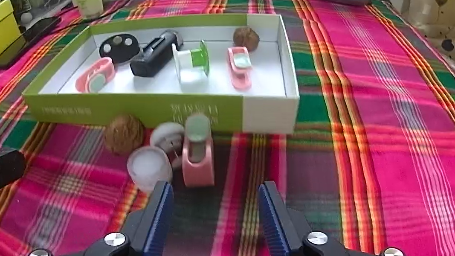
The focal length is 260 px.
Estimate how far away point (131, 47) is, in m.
0.281
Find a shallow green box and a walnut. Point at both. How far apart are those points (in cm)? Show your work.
Shallow green box: at (138, 110), depth ≈ 19.0 cm
Walnut: at (124, 133), depth ≈ 17.5 cm
Difference across the image ≈ 1.8 cm
Depth difference = 19.0 − 17.5 = 1.5 cm
Total distance = √(difference across the image² + depth difference²) = √(1.8² + 1.5²) = 2.3 cm
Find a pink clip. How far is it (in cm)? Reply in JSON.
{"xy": [198, 163], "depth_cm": 15.5}
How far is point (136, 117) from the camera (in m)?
0.195
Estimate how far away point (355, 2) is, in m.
0.377
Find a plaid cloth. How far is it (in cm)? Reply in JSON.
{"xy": [407, 135], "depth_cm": 17.5}
